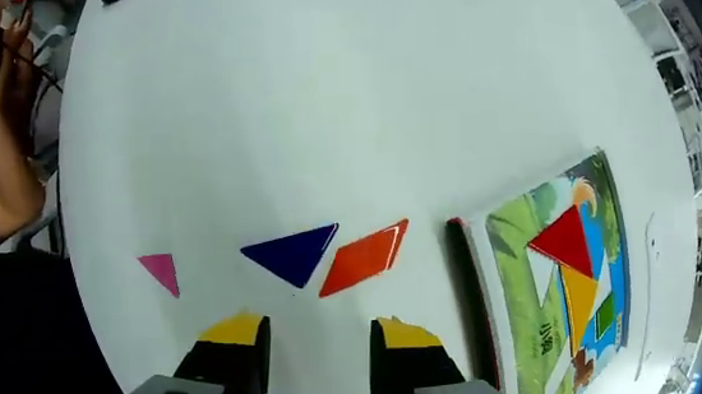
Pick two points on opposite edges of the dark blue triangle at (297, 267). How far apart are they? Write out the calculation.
Physical span: about 2.9 cm
Opposite edges: (289, 236), (302, 285)
Span in the image = sqrt((302 - 289)^2 + (285 - 236)^2) = 51 px
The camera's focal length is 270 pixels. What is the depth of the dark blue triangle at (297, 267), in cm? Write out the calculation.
Distance = focal length * physical span / span in the image = 270 * 2.9 / 51 = 15.4 cm
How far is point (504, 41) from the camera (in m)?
0.17
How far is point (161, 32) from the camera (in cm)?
18.5
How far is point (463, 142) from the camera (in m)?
0.16
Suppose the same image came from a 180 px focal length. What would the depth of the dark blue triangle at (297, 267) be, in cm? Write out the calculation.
Distance = focal length * physical span / span in the image = 180 * 2.9 / 51 = 10.2 cm
